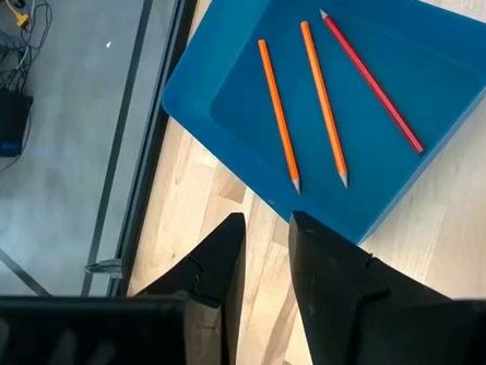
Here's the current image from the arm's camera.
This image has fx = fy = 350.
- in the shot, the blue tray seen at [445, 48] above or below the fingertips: above
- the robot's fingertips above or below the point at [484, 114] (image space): below
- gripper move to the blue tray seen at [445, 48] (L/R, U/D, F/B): right: 0.163 m; up: 0.052 m; forward: 0.202 m
